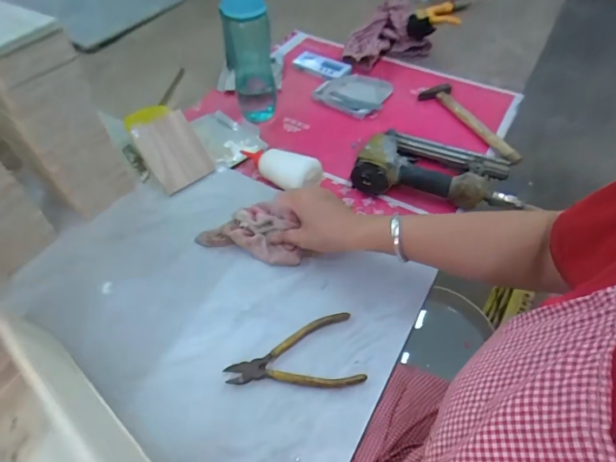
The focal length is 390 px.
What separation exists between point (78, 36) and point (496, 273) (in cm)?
149.5

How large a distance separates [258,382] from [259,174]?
0.358 meters

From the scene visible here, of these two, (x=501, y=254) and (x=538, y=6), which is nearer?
(x=501, y=254)

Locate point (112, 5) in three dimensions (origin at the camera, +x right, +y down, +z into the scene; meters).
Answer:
(-0.616, -0.711, 1.235)

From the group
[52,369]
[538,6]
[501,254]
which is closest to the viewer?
[52,369]

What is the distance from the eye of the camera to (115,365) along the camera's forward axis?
1.465 ft

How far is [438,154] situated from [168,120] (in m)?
0.443

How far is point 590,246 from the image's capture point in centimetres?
30.7

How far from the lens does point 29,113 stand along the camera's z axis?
0.450m

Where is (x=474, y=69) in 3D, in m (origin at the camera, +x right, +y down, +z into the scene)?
(0.389, -0.376, 0.914)

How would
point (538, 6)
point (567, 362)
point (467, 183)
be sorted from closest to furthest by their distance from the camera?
1. point (567, 362)
2. point (467, 183)
3. point (538, 6)

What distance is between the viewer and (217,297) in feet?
1.672

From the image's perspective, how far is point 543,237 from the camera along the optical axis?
1.283 feet

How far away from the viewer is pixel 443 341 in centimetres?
86.2

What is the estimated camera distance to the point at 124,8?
4.056ft

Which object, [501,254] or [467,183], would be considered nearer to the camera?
[501,254]

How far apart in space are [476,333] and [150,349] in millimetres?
678

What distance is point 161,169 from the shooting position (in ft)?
2.017

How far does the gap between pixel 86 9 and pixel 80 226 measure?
1.051 m

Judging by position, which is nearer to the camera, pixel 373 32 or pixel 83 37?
pixel 373 32

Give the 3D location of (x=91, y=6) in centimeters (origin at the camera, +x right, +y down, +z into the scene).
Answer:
(-68.5, -71.2, 124.4)

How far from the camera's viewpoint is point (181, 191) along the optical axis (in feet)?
2.048

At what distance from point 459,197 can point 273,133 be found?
0.362m
